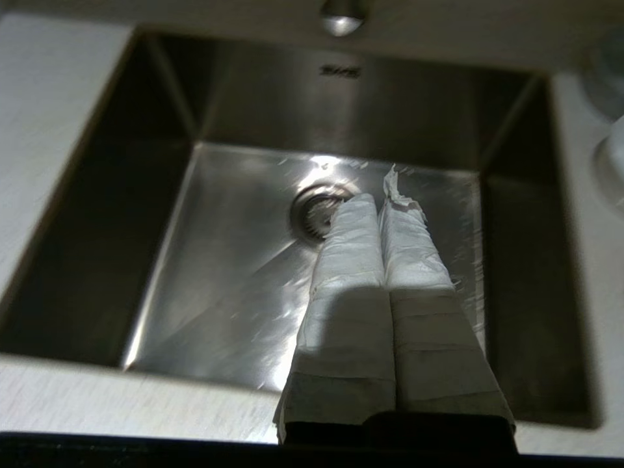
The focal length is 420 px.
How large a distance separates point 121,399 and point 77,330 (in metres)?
0.172

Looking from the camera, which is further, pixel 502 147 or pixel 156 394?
pixel 502 147

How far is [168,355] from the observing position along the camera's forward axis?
56.3 centimetres

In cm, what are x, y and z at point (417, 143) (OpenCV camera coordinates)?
(16.0, -13.6, 62.8)

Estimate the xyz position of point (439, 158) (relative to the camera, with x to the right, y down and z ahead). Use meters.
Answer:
(0.199, -0.118, 0.645)

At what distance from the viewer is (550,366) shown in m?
0.402

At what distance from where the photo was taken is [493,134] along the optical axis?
0.582 meters

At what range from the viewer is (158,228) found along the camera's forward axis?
625mm

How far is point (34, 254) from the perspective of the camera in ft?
1.306

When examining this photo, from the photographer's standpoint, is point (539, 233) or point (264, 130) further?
point (264, 130)

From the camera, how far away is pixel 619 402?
12.49 inches

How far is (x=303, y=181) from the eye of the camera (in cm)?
69.1

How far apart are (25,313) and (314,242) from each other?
362mm

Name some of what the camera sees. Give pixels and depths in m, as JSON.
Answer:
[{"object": "sink", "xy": [231, 273], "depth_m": 0.617}]

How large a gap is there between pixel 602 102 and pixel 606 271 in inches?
8.39

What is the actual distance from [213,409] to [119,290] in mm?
279

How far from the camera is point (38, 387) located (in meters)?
0.337
